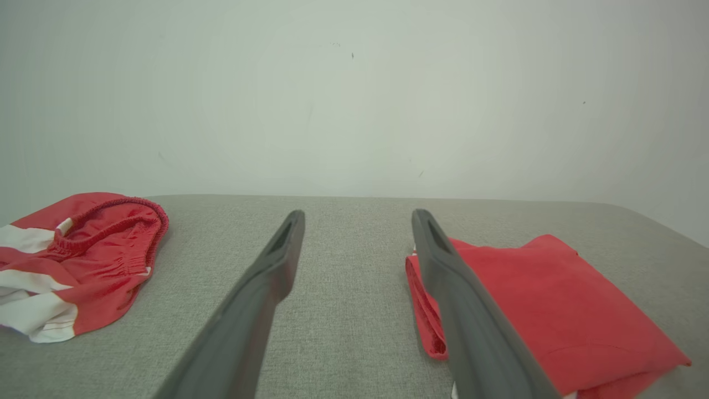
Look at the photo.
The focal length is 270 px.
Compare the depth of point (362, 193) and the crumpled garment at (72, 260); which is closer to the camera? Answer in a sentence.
The crumpled garment at (72, 260) is the nearer one.
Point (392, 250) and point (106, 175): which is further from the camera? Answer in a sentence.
I'd go with point (106, 175).
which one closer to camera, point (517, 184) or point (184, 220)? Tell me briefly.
Point (184, 220), it seems.
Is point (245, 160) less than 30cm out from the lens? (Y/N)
N.
